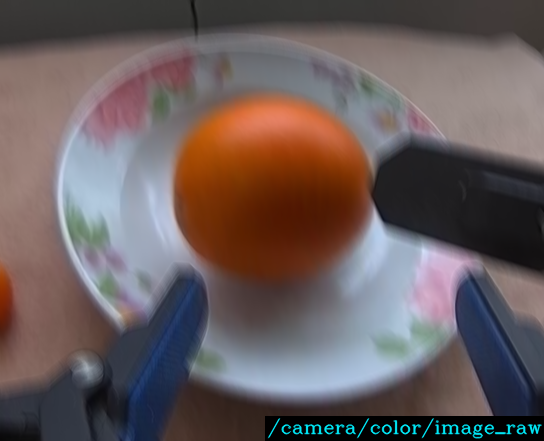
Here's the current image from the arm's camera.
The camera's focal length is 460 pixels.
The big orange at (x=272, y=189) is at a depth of 5.3 inches.
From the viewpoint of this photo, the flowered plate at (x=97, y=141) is 7.0 inches away.
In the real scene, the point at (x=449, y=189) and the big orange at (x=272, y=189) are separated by 2.5 inches, point to point.
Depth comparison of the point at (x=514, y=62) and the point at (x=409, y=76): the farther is the point at (x=514, y=62).
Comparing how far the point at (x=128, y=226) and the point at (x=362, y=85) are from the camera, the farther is the point at (x=362, y=85).
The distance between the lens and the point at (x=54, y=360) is 5.9 inches.
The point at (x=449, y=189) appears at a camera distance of 3.1 inches.
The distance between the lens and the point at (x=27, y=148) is 7.8 inches.
